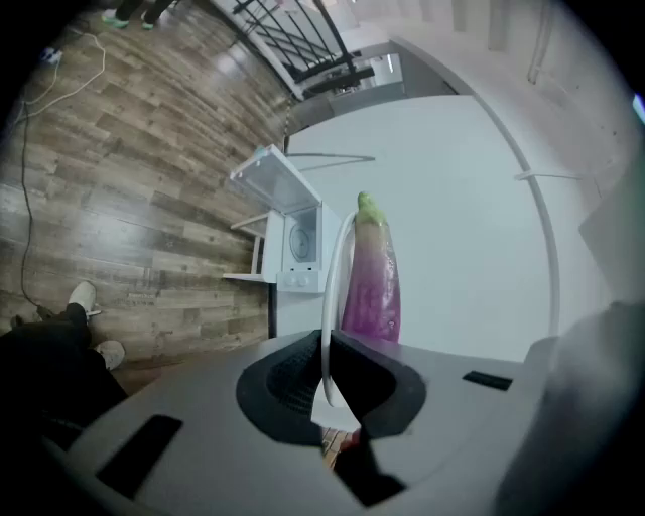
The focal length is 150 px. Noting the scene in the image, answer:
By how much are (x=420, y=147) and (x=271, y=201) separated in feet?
3.585

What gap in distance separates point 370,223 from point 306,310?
3.236 ft

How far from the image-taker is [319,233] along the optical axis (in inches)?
27.22

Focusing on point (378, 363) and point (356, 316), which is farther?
point (356, 316)

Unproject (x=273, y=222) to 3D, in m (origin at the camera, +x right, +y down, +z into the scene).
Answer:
(-0.259, -0.179, 0.750)

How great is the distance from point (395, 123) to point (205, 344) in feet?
6.894

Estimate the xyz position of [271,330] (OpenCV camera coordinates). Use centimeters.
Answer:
(-43.7, 61.0, 115.7)

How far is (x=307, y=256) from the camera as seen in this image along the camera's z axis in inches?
36.53

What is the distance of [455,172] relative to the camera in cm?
73.3

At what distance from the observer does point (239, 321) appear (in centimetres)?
94.6

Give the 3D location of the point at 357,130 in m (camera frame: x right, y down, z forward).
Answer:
(0.289, -1.105, 1.087)

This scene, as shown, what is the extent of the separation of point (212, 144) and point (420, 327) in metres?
1.763

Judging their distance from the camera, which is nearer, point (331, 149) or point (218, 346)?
point (218, 346)

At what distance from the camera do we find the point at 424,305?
737 millimetres

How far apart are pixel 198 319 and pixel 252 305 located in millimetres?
412

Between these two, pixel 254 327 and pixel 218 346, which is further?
pixel 254 327

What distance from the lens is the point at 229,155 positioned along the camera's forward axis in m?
0.902

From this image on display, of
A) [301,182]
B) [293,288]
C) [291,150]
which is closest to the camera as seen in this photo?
[301,182]

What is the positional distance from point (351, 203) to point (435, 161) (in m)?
0.668

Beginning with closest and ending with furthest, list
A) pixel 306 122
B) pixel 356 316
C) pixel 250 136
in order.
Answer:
pixel 356 316 → pixel 250 136 → pixel 306 122

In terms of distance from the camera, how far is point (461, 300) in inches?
25.71

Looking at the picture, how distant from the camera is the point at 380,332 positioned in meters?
0.103

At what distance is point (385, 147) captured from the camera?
0.961 m
